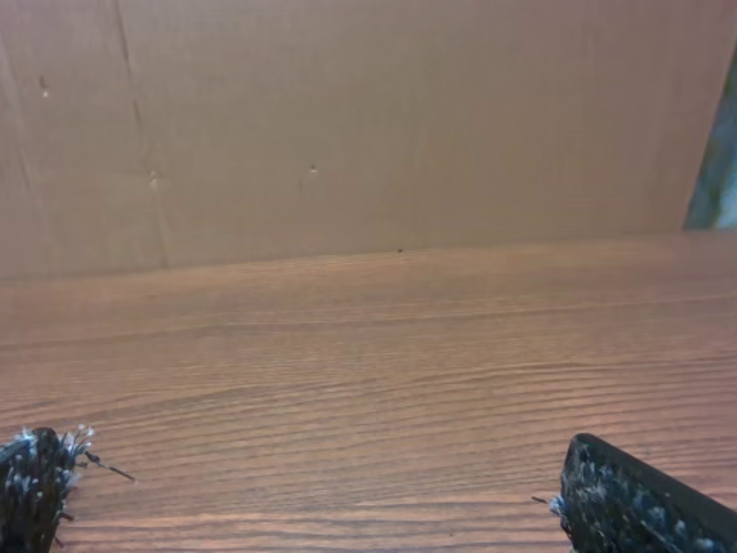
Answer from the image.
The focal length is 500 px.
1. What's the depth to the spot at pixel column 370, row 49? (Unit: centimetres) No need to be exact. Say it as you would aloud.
fifty-four centimetres
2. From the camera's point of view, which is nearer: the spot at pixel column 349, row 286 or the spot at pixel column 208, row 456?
the spot at pixel column 208, row 456
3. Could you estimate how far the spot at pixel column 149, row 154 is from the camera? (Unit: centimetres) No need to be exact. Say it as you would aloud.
fifty-six centimetres
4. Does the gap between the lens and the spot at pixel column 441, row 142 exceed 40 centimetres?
yes
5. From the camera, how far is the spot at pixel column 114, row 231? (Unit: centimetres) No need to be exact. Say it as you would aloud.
fifty-nine centimetres
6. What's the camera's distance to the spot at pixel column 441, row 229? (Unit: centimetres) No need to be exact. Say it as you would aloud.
sixty-four centimetres
